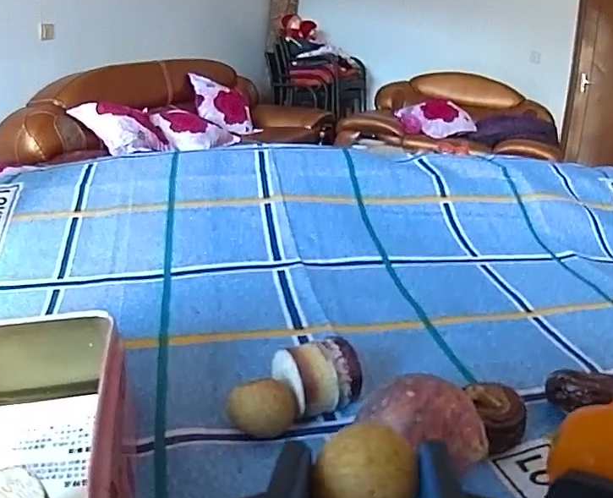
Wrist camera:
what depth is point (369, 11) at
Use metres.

~4.15 metres

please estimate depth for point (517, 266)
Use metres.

~0.39 metres

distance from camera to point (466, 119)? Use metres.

~3.40 metres

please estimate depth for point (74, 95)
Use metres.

~2.36 metres

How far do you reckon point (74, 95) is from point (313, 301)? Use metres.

~2.50 metres

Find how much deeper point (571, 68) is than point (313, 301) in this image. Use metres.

~3.37 metres

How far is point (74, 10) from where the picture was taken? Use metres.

~2.50 metres

